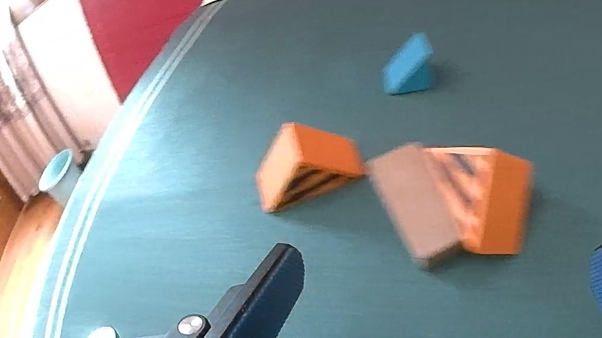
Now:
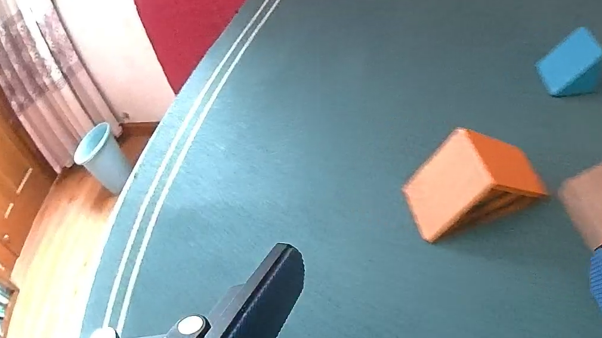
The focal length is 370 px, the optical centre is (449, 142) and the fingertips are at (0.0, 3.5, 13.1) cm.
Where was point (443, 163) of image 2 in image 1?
[277, 150]
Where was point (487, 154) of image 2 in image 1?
[305, 140]
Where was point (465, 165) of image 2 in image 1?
[286, 150]
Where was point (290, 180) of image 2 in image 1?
[186, 174]
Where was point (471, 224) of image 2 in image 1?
[298, 198]
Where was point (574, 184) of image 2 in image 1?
[376, 162]
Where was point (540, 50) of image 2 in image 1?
[393, 57]
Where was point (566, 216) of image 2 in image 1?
[372, 190]
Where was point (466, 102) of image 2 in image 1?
[320, 104]
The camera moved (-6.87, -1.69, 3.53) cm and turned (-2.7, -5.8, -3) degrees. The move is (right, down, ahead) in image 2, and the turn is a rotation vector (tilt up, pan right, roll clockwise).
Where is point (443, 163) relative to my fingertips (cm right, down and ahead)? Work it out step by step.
Match in image 1: (277, 150)
Lens distortion: too large to triangulate
Depth by eye ~ 15.2 cm
Right of the camera = (x - centre x) * depth / focal length = (443 - 449) * 15.2 / 370 = -0.2 cm
Down from the camera = (y - centre y) * depth / focal length = (163 - 142) * 15.2 / 370 = 0.9 cm
Offset = (right, down, depth) - fingertips = (-0.2, 0.9, 15.2) - (0.0, 3.5, 13.1) = (-0.2, -2.6, 2.1) cm
Would closing now pinch that exact spot? no
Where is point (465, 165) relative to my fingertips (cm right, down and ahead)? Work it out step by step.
Match in image 1: (286, 150)
Lens distortion: too large to triangulate
Depth by eye ~ 14.3 cm
Right of the camera = (x - centre x) * depth / focal length = (465 - 449) * 14.3 / 370 = 0.6 cm
Down from the camera = (y - centre y) * depth / focal length = (165 - 142) * 14.3 / 370 = 0.9 cm
Offset = (right, down, depth) - fingertips = (0.6, 0.9, 14.3) - (0.0, 3.5, 13.1) = (0.6, -2.6, 1.2) cm
Would closing now pinch that exact spot? no
